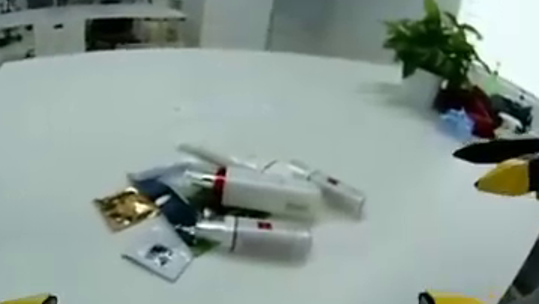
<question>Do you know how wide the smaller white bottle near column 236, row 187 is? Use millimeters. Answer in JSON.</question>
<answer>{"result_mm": 42}</answer>
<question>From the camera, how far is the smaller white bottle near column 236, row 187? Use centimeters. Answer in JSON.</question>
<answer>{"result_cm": 36.4}</answer>
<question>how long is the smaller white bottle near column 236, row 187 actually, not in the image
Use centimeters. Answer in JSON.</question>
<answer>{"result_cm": 16.2}</answer>
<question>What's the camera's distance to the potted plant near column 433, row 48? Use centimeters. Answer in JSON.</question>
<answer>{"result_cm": 79.9}</answer>
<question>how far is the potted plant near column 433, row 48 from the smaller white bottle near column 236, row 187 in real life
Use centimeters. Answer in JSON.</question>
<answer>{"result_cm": 85.6}</answer>
